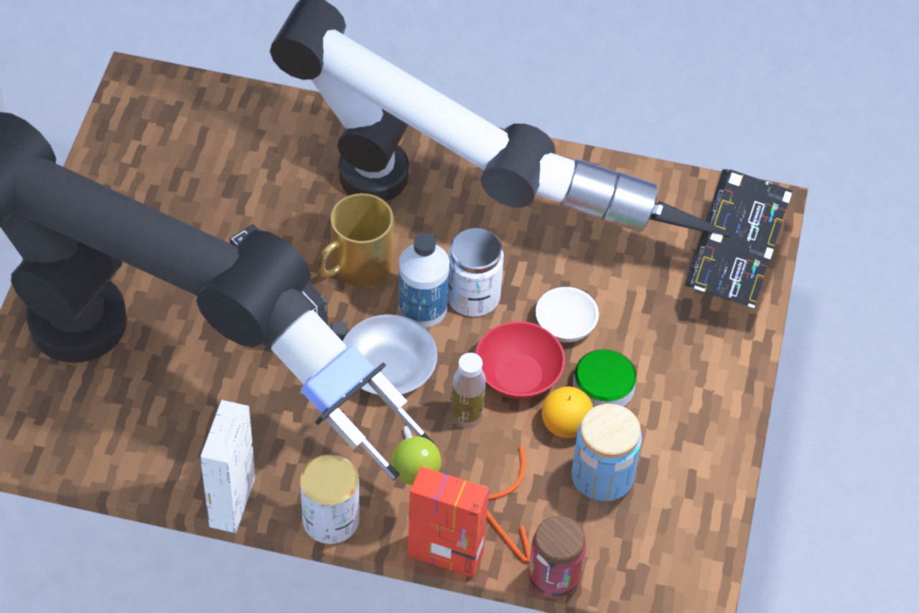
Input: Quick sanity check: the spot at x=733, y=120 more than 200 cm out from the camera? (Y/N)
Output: Y
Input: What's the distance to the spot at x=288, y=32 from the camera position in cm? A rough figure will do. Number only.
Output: 283
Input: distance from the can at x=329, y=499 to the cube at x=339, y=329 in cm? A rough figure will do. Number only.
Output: 33
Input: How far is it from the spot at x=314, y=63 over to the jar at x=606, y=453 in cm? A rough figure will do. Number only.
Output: 67
